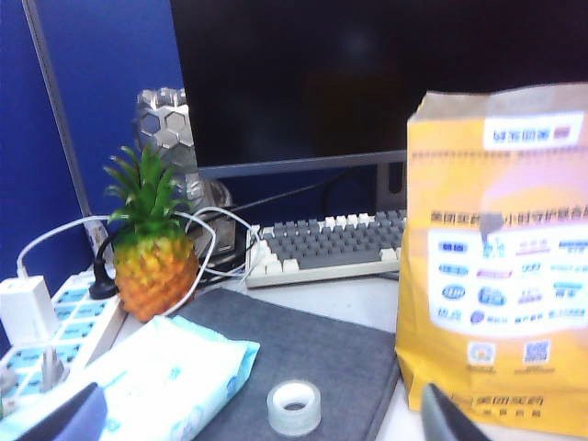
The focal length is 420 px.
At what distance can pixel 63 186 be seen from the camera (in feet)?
2.07

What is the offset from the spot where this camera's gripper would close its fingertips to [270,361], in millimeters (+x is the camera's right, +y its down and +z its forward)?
(-23, 106, 334)

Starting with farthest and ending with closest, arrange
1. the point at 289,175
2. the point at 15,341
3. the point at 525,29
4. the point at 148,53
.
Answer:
the point at 289,175 > the point at 148,53 > the point at 525,29 > the point at 15,341

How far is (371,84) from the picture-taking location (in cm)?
54.3

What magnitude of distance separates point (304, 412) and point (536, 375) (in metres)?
0.18

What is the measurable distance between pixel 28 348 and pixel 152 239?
0.562 ft

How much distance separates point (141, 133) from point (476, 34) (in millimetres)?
460

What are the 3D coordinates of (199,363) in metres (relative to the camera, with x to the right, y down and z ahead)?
(-0.091, 0.127, 0.373)

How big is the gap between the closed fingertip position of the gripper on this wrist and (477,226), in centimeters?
23.3

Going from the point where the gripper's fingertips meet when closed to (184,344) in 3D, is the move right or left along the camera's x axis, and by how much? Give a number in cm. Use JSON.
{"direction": "left", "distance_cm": 10.3}

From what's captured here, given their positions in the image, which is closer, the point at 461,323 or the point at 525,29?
the point at 461,323

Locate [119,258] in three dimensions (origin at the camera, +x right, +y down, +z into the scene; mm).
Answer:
(-222, 45, 511)

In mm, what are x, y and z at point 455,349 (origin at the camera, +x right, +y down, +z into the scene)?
(122, 102, 333)

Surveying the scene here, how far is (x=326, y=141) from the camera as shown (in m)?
0.57

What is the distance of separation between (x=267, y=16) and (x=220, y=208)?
266 mm

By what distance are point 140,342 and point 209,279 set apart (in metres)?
0.21

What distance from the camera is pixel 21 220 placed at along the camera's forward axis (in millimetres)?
524

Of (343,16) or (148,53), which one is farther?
(148,53)

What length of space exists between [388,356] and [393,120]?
31.0 centimetres

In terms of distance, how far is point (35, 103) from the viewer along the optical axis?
57.4 centimetres

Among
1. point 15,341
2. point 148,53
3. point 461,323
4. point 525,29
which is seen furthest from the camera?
point 148,53

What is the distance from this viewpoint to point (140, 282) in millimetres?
505

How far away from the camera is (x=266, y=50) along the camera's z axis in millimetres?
513

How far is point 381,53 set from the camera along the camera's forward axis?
20.84 inches

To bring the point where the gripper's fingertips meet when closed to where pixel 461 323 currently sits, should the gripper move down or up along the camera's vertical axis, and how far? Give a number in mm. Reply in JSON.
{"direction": "down", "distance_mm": 40}

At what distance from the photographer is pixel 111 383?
1.154ft
